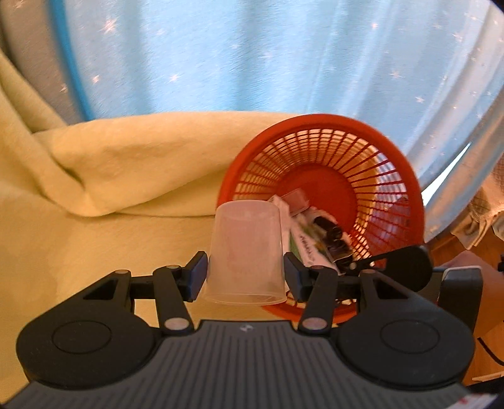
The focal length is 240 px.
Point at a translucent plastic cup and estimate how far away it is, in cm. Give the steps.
Location: (247, 249)
Opposite edges: (245, 304), (251, 199)
Apparent span = sqrt((251 - 245)**2 + (304 - 199)**2) = 105 px
Real span ~ 6.7 cm
Distance from the camera = focal length * real span / apparent span = 240 * 6.7 / 105 = 15.3 cm
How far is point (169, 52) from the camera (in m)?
0.31
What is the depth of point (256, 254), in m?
0.14
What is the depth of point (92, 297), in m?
0.07
